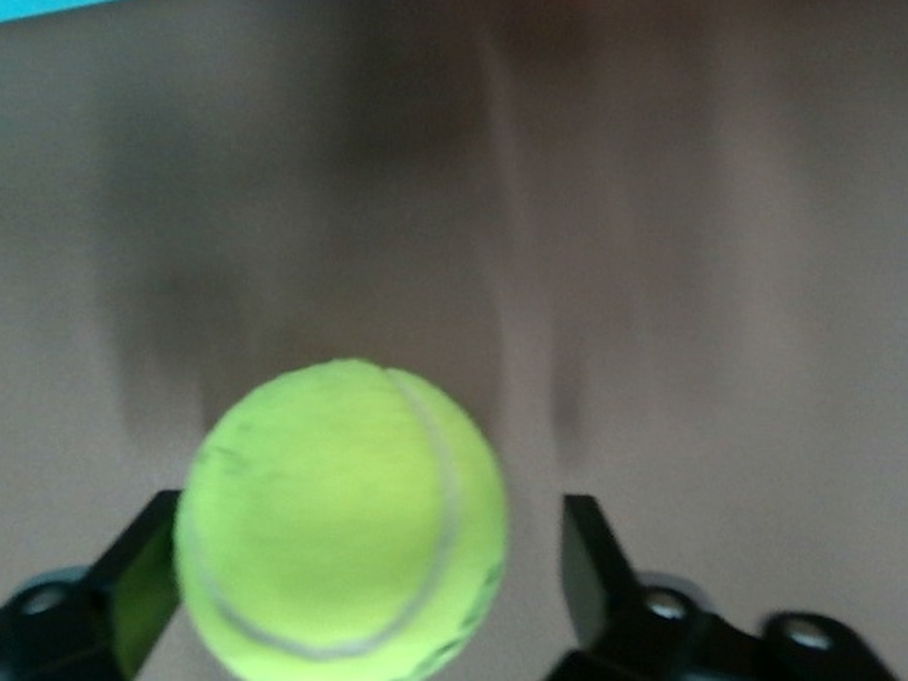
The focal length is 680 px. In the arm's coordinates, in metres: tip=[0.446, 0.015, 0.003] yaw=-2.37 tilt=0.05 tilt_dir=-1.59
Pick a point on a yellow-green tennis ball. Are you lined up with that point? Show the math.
Yellow-green tennis ball: pixel (340, 522)
Spot straight below the gripper: (383, 513)
Offset right in the picture ≈ -0.006 m
Offset up in the picture ≈ 0.018 m
Picture right, in the arm's axes = (cos(yaw), sin(yaw)) = (cos(-2.37), sin(-2.37)) = (-0.717, -0.697)
Picture up, in the arm's axes = (-sin(yaw), cos(yaw)) = (0.697, -0.717)
Move = offset right × picture right + offset up × picture up = -0.006 × (-0.717, -0.697) + 0.018 × (0.697, -0.717) = (0.017, -0.009) m
Target = tip + move = (0.446, 0.015) + (0.017, -0.009) = (0.463, 0.006) m
Length of the move = √(0.017² + (-0.009)²) = 0.019 m
Lined up (within 0.02 m)? 0.019 < 0.02, so yes
